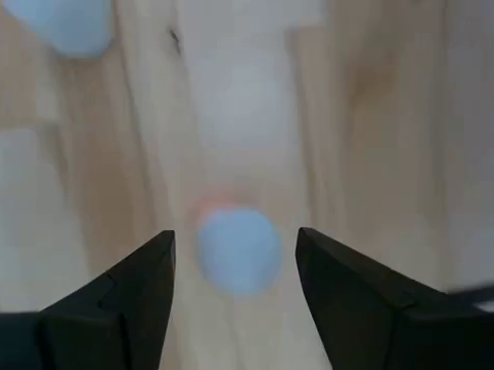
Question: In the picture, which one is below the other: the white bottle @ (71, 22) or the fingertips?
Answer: the fingertips

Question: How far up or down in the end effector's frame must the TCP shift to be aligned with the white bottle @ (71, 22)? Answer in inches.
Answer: up 2.8 in

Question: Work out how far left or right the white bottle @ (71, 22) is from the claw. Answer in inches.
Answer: left 2.4 in

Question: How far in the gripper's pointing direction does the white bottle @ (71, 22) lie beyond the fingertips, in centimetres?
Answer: around 4.1 cm

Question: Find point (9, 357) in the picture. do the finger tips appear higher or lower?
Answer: higher

